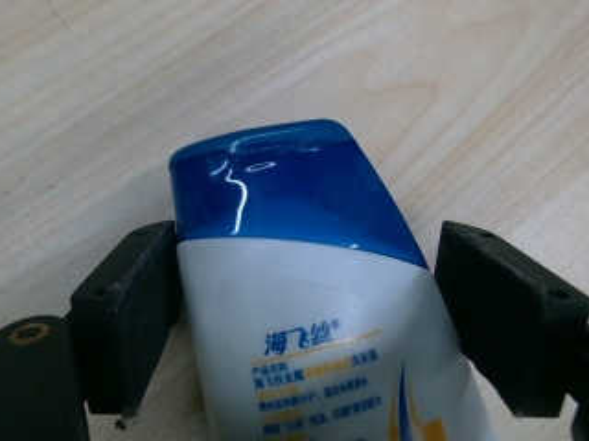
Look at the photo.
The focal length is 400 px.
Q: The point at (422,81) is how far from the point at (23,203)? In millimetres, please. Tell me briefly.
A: The straight-line distance between the point at (23,203) and the point at (422,81) is 124 mm.
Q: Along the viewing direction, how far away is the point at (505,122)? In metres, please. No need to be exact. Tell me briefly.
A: Relative to the camera, the point at (505,122) sits at a depth of 0.13 m.
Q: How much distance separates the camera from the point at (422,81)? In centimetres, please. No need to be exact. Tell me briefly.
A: The range from the camera to the point at (422,81) is 13 cm.
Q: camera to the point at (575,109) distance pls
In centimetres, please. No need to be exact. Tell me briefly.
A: Along the camera's viewing axis, the point at (575,109) is 13 cm out.
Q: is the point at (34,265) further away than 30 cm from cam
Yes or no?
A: No.
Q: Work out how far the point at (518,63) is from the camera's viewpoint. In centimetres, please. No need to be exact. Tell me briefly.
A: The point at (518,63) has a depth from the camera of 13 cm.
